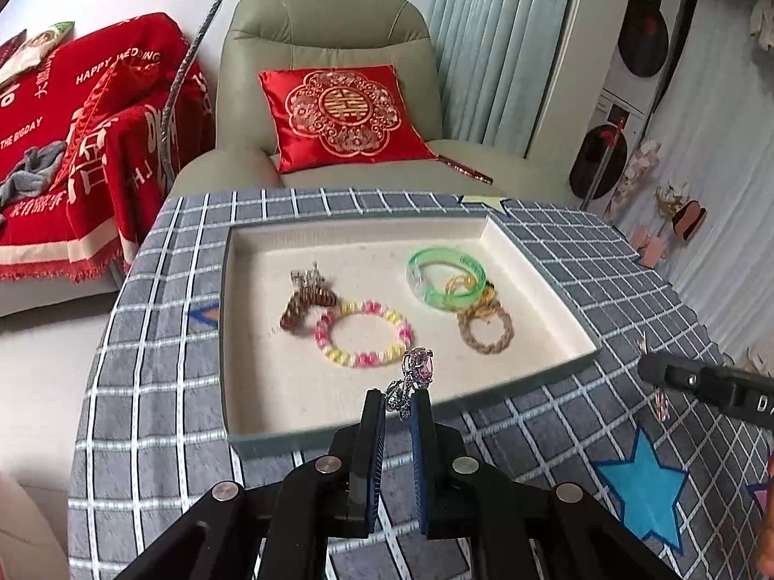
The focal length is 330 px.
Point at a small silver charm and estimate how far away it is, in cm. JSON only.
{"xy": [417, 365], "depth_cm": 14.1}
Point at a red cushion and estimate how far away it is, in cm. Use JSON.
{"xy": [333, 116], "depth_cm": 72.4}
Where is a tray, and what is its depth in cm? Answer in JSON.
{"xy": [287, 397], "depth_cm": 20.8}
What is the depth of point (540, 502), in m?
0.06
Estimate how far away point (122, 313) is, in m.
0.22
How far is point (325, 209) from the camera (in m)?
0.39
